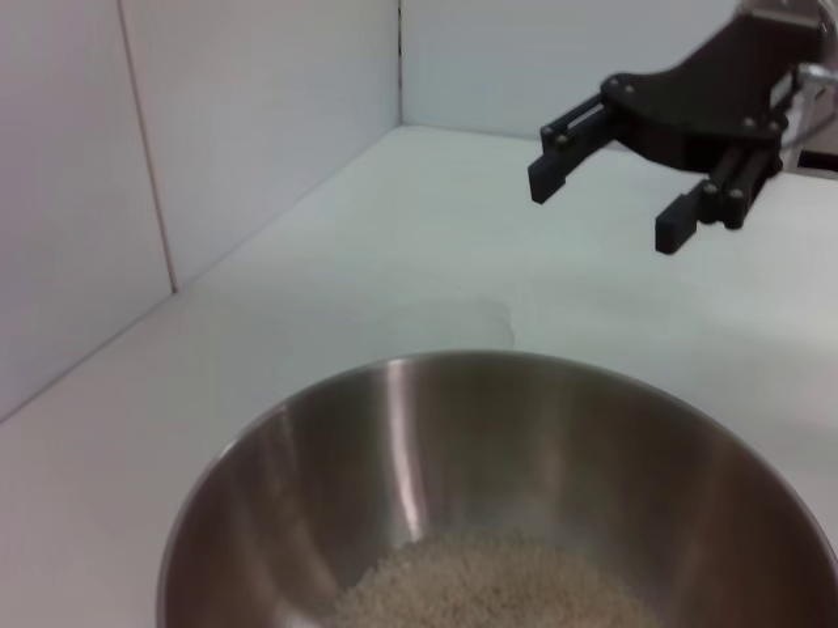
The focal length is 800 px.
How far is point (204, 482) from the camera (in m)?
0.285
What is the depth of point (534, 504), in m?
0.370
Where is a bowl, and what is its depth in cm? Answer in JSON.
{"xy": [434, 445], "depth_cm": 36.7}
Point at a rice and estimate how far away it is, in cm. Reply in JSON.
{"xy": [498, 602], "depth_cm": 34.8}
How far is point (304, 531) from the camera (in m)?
0.335
